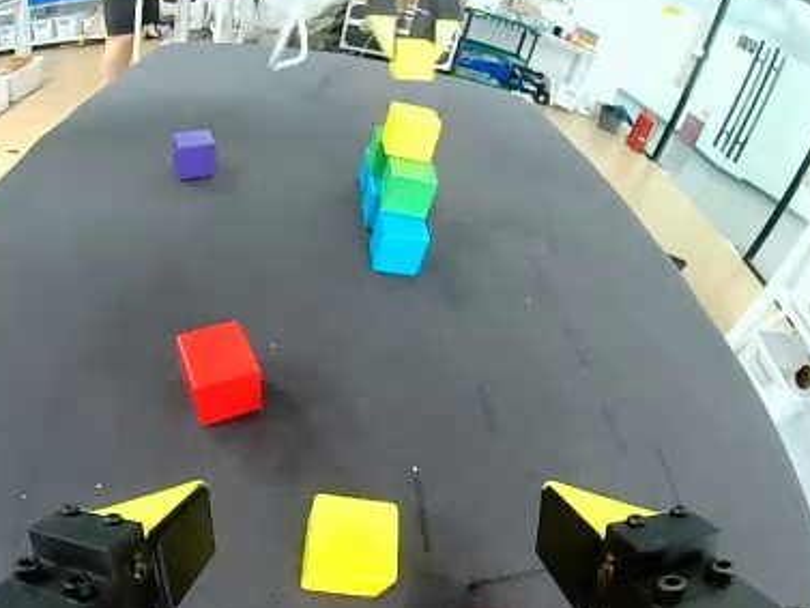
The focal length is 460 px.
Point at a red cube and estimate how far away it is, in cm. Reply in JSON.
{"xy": [222, 372], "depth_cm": 17.5}
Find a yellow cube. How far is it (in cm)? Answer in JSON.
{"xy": [351, 533], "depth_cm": 14.2}
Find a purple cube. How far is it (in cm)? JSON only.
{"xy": [194, 147], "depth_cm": 30.0}
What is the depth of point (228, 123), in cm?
40.1
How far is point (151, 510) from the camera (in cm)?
7.9
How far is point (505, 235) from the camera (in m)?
0.36
